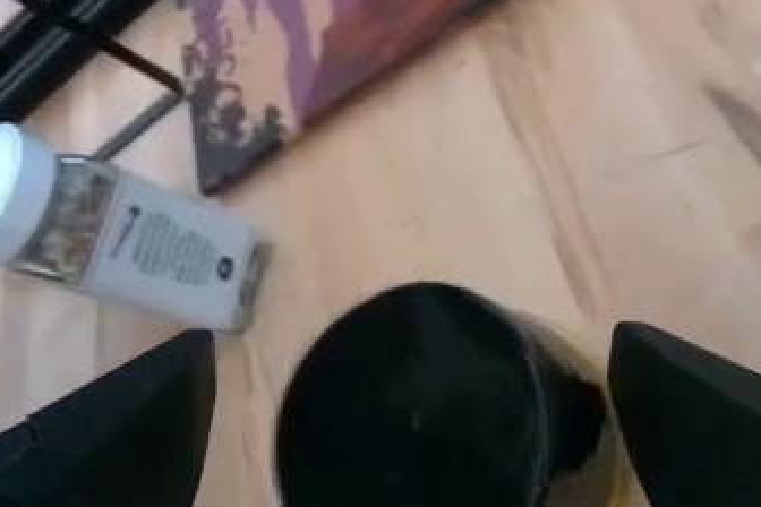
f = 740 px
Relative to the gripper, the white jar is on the left.
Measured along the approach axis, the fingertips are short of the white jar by 11.3 cm.
